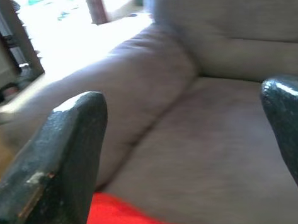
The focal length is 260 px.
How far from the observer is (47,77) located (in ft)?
3.894

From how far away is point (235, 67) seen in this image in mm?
767

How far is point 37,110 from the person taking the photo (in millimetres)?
561

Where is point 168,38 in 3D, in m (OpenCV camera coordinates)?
(0.064, -0.243, 0.831)

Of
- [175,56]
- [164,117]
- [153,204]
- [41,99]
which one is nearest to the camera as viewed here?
[153,204]

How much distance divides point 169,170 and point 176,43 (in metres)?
0.455

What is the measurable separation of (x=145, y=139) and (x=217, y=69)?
0.354 meters

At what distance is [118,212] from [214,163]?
212 mm

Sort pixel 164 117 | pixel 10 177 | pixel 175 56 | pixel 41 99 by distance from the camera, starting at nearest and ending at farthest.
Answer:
pixel 10 177 < pixel 41 99 < pixel 164 117 < pixel 175 56

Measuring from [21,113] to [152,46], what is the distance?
0.420 meters

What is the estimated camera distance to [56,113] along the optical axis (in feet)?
0.244

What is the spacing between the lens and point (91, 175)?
0.259 feet

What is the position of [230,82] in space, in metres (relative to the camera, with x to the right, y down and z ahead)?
(0.253, -0.093, 0.776)

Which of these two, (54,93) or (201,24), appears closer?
(54,93)

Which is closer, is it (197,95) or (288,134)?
(288,134)

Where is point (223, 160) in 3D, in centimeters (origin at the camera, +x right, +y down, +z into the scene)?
(15.4, 9.8, 51.7)

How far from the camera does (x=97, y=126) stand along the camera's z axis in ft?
0.287

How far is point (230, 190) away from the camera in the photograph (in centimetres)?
46.9

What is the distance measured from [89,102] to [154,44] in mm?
745

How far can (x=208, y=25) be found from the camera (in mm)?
774

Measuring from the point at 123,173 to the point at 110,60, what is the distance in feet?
1.046

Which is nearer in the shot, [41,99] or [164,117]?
[41,99]

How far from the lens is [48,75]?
1195 mm
